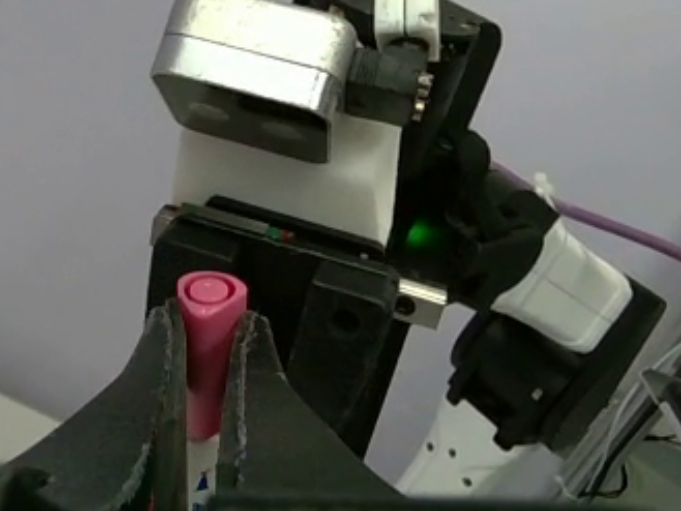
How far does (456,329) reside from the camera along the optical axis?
901mm

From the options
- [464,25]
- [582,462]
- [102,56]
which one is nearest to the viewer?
[464,25]

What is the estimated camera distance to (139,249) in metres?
0.860

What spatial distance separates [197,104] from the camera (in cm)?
18.2

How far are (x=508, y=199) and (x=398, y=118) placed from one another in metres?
0.155

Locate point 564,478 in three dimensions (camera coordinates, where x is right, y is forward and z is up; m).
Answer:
(0.248, 0.944, -0.250)

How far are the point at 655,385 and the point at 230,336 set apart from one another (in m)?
0.776

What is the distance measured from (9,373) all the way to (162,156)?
321 millimetres

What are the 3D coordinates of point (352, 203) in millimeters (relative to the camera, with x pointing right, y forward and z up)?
(3, 209, 13)

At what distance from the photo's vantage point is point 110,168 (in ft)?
2.725

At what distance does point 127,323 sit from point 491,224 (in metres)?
0.645

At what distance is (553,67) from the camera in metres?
0.832

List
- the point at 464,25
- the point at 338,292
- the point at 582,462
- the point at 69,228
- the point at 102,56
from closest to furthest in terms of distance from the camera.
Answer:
the point at 338,292
the point at 464,25
the point at 102,56
the point at 69,228
the point at 582,462

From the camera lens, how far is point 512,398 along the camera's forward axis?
55.2cm

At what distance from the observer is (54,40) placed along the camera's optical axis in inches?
30.88

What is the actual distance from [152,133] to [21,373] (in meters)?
0.327

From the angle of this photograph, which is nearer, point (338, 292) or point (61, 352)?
point (338, 292)

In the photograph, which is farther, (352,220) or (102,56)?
(102,56)

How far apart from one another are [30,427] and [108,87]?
0.367 meters

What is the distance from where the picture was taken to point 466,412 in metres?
0.570

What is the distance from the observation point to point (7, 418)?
828mm

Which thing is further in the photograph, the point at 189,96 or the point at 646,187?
the point at 646,187

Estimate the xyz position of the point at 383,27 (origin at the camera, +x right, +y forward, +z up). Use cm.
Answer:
(1.0, 18.4, 5.1)
